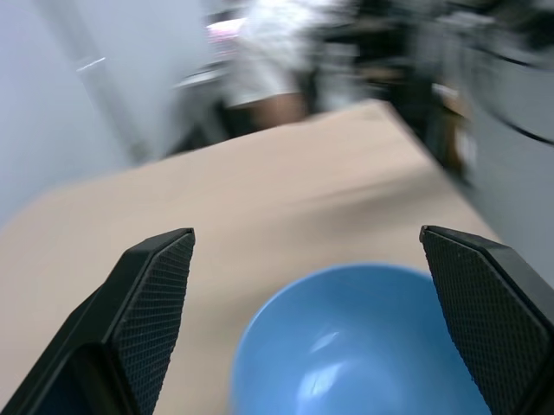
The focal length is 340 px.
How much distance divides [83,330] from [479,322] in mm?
79

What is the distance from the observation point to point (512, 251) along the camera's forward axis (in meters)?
0.074

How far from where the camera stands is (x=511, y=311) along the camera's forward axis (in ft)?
0.209

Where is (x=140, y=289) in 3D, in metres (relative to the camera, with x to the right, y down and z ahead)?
(-0.027, 0.016, 0.066)

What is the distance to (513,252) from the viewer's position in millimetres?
74

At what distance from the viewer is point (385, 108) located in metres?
0.631

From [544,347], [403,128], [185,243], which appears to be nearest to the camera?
[544,347]

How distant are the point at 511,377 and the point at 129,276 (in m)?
0.077

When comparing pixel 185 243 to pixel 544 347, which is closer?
pixel 544 347

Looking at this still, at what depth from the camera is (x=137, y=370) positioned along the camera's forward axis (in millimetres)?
63

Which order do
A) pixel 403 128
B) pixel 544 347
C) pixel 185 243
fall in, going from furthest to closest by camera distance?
pixel 403 128, pixel 185 243, pixel 544 347

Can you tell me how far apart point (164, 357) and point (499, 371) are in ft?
0.230

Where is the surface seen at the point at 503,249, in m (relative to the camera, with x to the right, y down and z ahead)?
(0.050, 0.009, 0.075)

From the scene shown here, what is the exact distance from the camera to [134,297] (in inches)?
2.50

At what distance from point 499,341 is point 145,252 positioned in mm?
76

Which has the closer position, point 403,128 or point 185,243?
point 185,243

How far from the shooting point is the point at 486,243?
0.256 feet

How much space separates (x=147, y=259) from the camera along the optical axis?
0.074 m

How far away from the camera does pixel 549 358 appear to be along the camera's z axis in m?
0.056

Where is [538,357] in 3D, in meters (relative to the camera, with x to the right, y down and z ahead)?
(0.045, 0.026, 0.058)

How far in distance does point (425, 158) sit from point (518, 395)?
0.443 meters

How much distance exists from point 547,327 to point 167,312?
0.244ft
